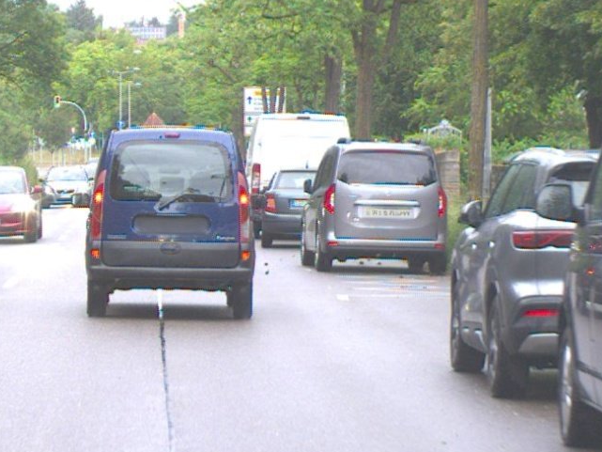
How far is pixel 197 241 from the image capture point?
2994 cm

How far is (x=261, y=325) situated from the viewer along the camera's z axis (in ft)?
95.3

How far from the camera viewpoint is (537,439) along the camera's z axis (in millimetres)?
17858

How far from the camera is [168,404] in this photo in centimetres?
1965

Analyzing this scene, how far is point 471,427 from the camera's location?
18488mm

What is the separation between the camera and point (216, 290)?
3081 centimetres

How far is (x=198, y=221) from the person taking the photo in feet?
98.3
